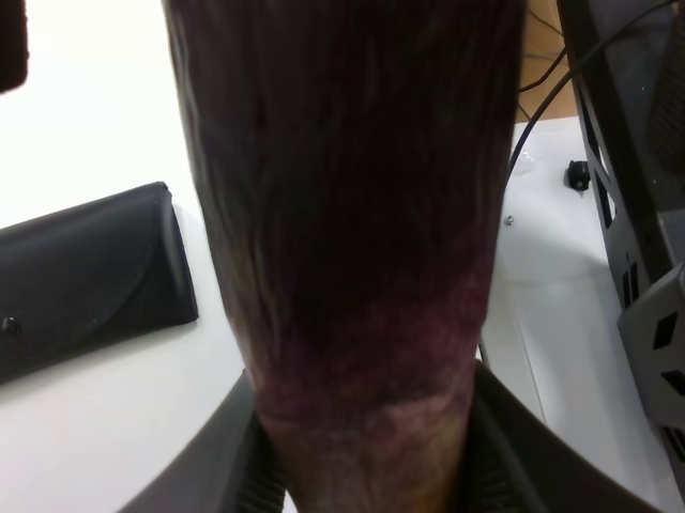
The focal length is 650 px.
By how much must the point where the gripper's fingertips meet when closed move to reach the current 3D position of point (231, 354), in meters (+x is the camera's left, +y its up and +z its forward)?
(0.062, -0.022, 0.216)

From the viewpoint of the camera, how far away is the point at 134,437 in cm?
31.7

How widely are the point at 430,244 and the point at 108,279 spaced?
25.5 centimetres

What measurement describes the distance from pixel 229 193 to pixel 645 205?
1.167 ft

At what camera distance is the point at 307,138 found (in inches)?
2.59

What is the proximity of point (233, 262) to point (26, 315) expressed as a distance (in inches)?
9.77

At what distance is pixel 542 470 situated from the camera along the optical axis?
0.264 feet

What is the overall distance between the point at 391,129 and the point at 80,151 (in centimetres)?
33.0

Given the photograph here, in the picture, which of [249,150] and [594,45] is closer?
[249,150]

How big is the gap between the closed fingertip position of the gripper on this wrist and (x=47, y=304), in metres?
0.219

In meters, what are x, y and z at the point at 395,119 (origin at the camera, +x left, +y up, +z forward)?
(-0.005, 0.014, 0.065)

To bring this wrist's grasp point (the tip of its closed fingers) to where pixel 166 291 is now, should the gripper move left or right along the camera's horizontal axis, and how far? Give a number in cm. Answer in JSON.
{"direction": "left", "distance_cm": 8.8}

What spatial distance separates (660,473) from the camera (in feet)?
1.490

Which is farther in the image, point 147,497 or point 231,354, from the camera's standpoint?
point 231,354

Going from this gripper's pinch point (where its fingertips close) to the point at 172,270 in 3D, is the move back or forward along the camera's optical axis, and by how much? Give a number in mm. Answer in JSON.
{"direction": "forward", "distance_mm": 189}

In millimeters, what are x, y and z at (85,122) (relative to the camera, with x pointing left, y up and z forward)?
(143, 75, 362)

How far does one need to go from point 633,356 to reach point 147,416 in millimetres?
320

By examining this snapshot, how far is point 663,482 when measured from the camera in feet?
1.485

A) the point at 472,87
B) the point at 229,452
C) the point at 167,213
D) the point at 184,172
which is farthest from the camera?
the point at 184,172

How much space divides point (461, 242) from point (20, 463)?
0.985 ft

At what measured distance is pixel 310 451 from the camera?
0.291 feet

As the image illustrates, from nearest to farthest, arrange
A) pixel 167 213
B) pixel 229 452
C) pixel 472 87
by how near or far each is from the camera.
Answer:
pixel 472 87 → pixel 229 452 → pixel 167 213

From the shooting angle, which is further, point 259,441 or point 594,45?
point 594,45

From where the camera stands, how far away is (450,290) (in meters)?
0.077

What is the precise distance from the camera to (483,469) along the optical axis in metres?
0.085

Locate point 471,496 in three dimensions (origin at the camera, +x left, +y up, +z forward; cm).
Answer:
(-1.8, -3.3, 9.2)

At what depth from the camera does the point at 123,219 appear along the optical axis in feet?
0.988
